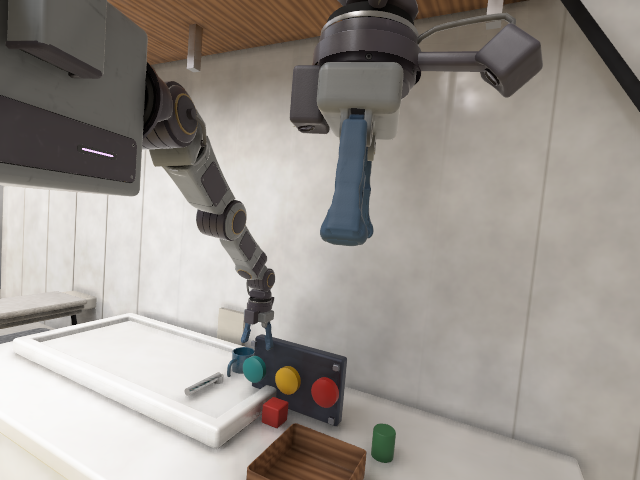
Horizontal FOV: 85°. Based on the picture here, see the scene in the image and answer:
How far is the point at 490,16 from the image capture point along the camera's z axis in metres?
0.195

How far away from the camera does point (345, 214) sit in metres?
0.185

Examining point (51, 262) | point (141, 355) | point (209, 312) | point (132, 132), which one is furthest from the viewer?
point (51, 262)

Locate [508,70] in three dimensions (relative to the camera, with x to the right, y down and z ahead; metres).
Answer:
(0.097, -0.088, 0.182)

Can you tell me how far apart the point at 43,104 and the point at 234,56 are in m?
1.146

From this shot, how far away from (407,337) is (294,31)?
1029 millimetres

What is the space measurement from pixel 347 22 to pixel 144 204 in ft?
5.131

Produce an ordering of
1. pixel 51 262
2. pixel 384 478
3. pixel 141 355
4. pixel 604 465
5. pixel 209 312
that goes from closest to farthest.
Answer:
pixel 384 478 → pixel 604 465 → pixel 141 355 → pixel 209 312 → pixel 51 262

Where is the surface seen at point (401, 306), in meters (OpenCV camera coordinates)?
(0.244, 0.199, 1.052)

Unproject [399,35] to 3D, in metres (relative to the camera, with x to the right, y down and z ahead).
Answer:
(0.044, -0.114, 0.197)

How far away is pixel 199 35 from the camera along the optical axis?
115.9 cm

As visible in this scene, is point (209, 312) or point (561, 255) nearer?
point (561, 255)

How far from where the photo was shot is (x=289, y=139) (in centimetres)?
121.4

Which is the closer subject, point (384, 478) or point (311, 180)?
point (384, 478)

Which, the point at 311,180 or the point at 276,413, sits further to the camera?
the point at 311,180

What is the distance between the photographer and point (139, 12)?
1.105m

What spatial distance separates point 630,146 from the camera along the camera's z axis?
0.809m

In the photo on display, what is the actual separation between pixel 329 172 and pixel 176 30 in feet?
2.357

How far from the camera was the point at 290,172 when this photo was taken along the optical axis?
121.5 cm

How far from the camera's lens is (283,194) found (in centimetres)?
122.9

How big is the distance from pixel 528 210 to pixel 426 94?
16.73 inches

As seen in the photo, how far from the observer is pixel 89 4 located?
30.2cm

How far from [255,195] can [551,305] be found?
38.03 inches
